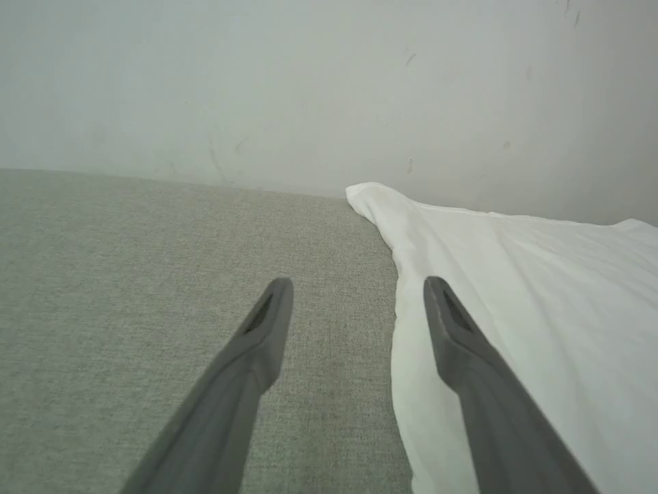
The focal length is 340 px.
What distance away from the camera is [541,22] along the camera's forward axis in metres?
0.338

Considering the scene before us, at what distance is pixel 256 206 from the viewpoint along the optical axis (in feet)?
0.996

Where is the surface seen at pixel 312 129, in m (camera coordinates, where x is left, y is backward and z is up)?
(0.021, -0.436, 0.152)

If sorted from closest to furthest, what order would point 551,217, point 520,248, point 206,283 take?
1. point 206,283
2. point 520,248
3. point 551,217

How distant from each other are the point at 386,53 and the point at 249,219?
25.6cm

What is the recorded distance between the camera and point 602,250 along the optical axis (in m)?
0.269

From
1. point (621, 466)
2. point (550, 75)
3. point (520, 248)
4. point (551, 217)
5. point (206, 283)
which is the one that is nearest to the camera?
point (621, 466)

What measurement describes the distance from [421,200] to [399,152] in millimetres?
83

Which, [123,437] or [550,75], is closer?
[123,437]

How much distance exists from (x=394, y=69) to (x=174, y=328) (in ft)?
1.176

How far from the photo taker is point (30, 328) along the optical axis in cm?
17.2

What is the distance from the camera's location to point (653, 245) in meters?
0.285

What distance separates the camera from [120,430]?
0.444 ft

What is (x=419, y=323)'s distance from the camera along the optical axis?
0.574 ft

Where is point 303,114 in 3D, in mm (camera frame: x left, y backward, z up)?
(32, -425, 166)

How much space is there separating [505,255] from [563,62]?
0.974ft

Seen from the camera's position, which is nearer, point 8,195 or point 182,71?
point 8,195

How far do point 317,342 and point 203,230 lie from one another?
134 mm

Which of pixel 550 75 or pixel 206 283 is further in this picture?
pixel 550 75

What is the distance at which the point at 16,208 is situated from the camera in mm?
268

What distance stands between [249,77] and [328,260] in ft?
0.935

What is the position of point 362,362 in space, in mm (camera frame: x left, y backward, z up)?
(-16, -163, -56)

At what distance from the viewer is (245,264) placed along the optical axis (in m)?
0.224
